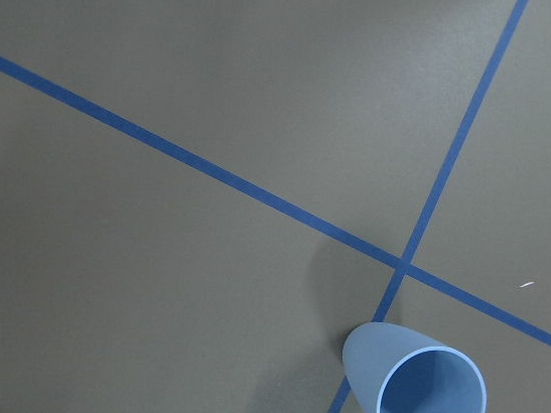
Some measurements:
[request] Taking depth into account, what's the distance between the spot at pixel (92, 77) and the spot at pixel (8, 26) (mm)? Answer in JSON.
[reply] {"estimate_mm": 68}
[request] Which has the larger depth value, the spot at pixel (8, 26) or the spot at pixel (504, 138)? Answer in JSON.
[reply] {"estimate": "spot at pixel (504, 138)"}
[request] Could you check which is nearer to the camera, the spot at pixel (361, 328) or the spot at pixel (451, 405)? Answer in JSON.
[reply] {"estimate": "spot at pixel (451, 405)"}
[request] Is the separation between the spot at pixel (269, 119) and the camera under 900 millimeters? Answer in JSON.
[reply] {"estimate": true}
[request] What's the depth to the spot at pixel (92, 77) (mm)? Answer in JSON.
[reply] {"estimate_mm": 360}
[request] how far the spot at pixel (361, 328) from the spot at pixel (404, 193)
In mm, please. Answer in JSON.
[reply] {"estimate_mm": 121}
[request] So how far away from us is the spot at pixel (404, 193) in this picture (mm)? Answer in JSON.
[reply] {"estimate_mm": 407}
[request] How far apart, point to point, are the spot at pixel (269, 119) and the spot at pixel (504, 138) (mm)? Answer in JSON.
[reply] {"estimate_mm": 216}
